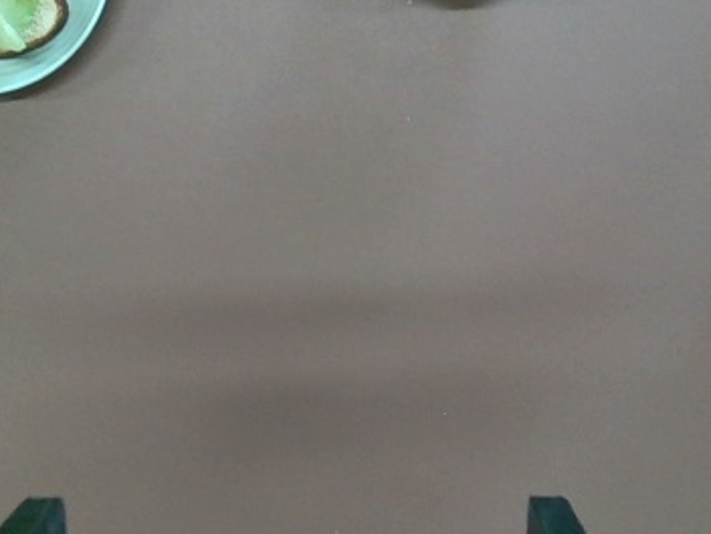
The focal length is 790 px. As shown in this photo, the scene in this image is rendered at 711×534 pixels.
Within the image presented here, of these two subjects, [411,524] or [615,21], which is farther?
[411,524]

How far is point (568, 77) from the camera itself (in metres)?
0.557

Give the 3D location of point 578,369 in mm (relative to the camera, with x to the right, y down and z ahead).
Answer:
(167, 76, 593)

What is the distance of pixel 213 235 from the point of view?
574mm

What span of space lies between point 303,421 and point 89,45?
318 millimetres

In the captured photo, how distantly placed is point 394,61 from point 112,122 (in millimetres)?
209

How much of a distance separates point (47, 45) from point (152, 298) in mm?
196

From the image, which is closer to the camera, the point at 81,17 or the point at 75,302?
the point at 81,17

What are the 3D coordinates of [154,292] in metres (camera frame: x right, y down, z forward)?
(-0.149, 0.018, 0.581)

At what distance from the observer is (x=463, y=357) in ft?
1.937

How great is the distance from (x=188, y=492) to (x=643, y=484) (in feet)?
1.140

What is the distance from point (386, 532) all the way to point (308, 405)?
118 millimetres

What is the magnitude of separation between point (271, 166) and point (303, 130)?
0.035 metres

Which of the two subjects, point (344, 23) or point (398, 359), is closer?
point (344, 23)

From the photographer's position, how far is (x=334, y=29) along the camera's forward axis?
550mm

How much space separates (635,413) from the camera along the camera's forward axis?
0.599m

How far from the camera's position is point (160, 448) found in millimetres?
602

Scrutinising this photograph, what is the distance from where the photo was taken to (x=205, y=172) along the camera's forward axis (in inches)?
22.31

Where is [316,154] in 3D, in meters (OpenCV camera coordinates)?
(-0.029, -0.082, 0.565)

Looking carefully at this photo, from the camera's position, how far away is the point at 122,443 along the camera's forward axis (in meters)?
0.601

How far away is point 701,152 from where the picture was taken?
0.566 metres
